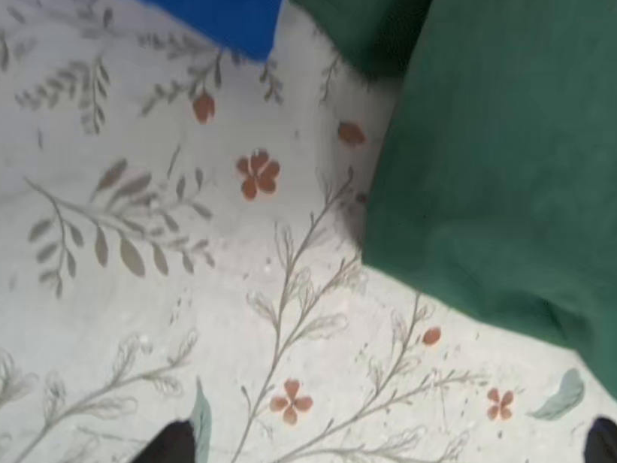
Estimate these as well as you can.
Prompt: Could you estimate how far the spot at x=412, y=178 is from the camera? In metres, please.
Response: 0.175 m

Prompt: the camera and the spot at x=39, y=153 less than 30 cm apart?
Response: yes

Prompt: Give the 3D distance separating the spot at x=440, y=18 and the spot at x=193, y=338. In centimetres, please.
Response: 14.2 cm

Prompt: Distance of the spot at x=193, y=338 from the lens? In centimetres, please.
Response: 19.5 cm

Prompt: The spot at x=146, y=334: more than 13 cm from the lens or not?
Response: yes

